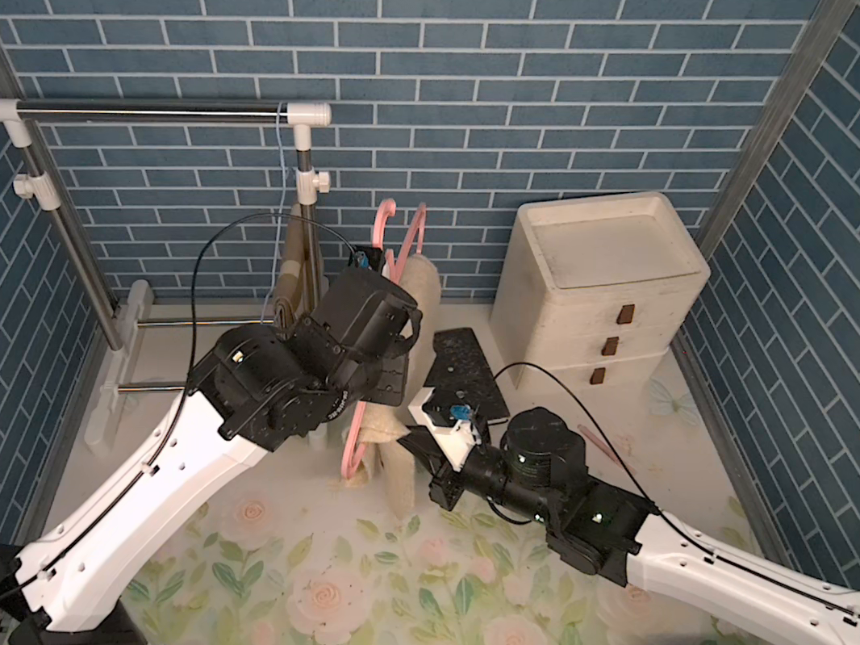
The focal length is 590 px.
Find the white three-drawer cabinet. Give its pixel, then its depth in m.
(592, 293), 0.909 m
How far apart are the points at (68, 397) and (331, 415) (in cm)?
84.9
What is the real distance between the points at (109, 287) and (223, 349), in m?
0.930
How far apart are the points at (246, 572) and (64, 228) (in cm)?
57.5
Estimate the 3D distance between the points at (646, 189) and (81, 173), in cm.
99.3
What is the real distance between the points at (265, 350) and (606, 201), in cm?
80.8
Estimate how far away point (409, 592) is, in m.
0.862
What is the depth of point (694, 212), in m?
1.110
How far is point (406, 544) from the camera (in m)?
0.909
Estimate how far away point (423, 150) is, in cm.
100.7
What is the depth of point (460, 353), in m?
1.124
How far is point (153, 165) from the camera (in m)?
1.030
